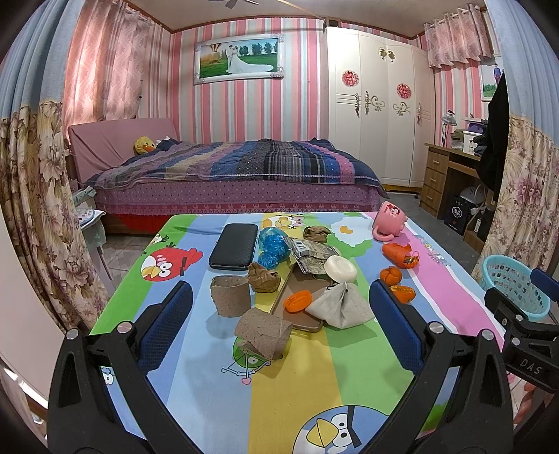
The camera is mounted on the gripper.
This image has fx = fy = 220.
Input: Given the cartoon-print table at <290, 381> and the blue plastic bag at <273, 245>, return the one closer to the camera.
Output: the cartoon-print table
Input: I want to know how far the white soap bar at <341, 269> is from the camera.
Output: 33.7 cm
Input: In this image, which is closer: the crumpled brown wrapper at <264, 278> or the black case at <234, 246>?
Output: the crumpled brown wrapper
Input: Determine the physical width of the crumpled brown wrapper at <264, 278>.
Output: 5.1 cm
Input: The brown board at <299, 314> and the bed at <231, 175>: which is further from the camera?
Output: the bed
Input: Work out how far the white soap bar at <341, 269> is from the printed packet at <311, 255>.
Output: 5.7 cm
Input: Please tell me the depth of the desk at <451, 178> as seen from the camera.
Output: 161.1 cm
